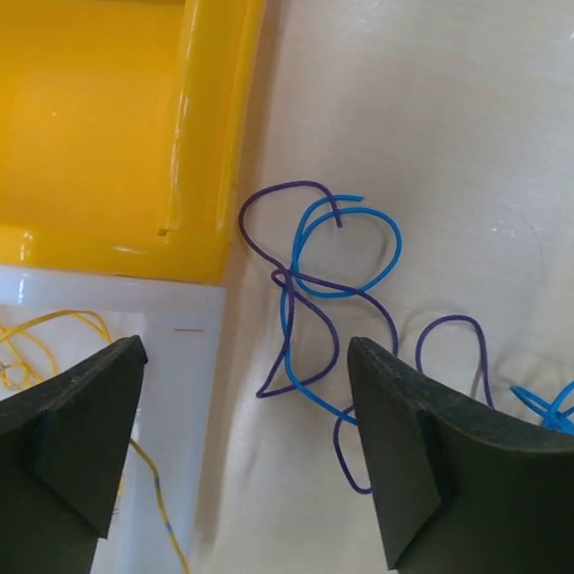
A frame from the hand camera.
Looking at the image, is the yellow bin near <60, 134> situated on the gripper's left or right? Left.
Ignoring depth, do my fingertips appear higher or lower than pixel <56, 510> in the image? Higher.
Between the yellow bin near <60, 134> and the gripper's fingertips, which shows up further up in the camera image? The yellow bin near <60, 134>.
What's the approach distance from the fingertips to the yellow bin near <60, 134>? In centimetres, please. 9.7 cm.
